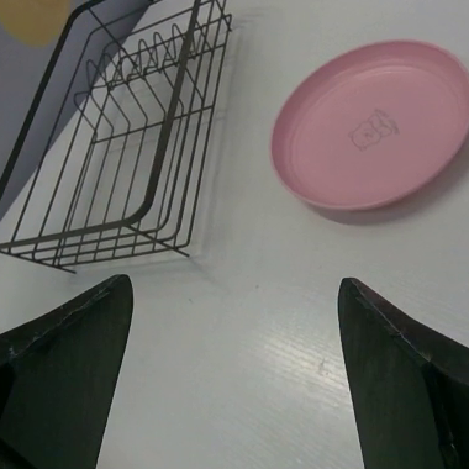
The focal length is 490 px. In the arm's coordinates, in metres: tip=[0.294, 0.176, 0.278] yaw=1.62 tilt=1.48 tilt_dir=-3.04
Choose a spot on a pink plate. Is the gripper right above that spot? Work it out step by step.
Pink plate: at (368, 130)
Spot straight below the gripper: (422, 437)
Error right in the picture ≈ 0.002 m
Error up in the picture ≈ 0.282 m
Picture right, in the arm's axes = (cos(yaw), sin(yaw)) = (cos(1.62), sin(1.62)) = (-0.049, 0.999)
Picture up, in the arm's axes = (-sin(yaw), cos(yaw)) = (-0.999, -0.049)
Move = error right × picture right + error up × picture up = 0.002 × (-0.049, 0.999) + 0.282 × (-0.999, -0.049) = (-0.282, -0.012) m
Target = tip + move = (0.294, 0.176) + (-0.282, -0.012) = (0.012, 0.164) m
Distance to move = √((-0.282)² + (-0.012)²) = 0.282 m
Lined up (within 0.02 m)? 0.282 ≥ 0.02, so no
